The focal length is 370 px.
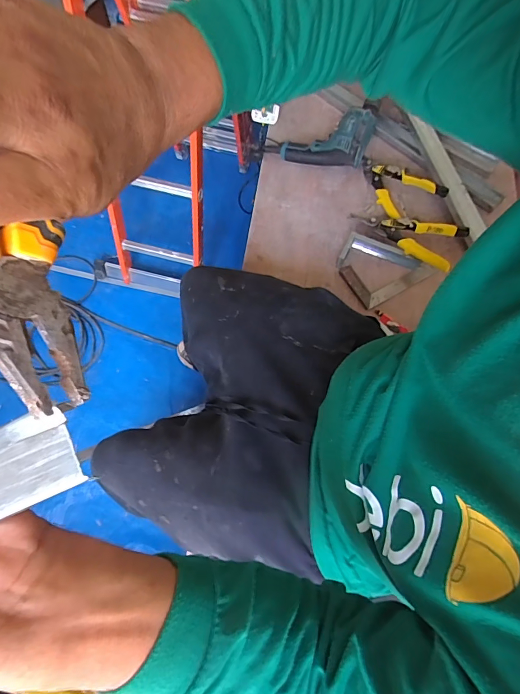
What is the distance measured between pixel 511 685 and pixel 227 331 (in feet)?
1.704

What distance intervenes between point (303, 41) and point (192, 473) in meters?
0.491

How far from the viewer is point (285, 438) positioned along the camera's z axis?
0.510 m

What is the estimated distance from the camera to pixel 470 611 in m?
0.209

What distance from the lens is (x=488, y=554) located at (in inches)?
8.67

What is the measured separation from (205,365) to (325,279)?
30.3cm

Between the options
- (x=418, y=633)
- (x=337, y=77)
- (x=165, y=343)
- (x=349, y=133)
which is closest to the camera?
(x=418, y=633)

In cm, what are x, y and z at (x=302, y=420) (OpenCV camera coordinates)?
(5.7, 10.0, 50.8)

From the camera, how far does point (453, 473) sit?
255 millimetres

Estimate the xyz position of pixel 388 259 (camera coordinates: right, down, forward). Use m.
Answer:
(0.273, -0.186, 0.797)

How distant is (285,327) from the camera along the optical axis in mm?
595

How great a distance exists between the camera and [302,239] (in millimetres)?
806

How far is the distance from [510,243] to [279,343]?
36.1cm

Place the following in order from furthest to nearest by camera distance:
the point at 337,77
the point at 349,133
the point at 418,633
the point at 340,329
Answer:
the point at 349,133 > the point at 340,329 > the point at 337,77 > the point at 418,633

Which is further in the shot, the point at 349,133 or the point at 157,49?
the point at 349,133

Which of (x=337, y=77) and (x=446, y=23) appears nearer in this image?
(x=446, y=23)

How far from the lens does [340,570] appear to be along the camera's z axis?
0.462 m

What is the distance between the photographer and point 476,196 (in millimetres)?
841

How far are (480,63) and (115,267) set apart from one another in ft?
4.674

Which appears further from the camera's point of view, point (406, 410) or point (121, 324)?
point (121, 324)

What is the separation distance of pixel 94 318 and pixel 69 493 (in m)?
0.633

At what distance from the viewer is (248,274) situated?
677 mm

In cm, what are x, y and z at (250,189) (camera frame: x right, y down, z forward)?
(-2.9, -50.1, 119.2)
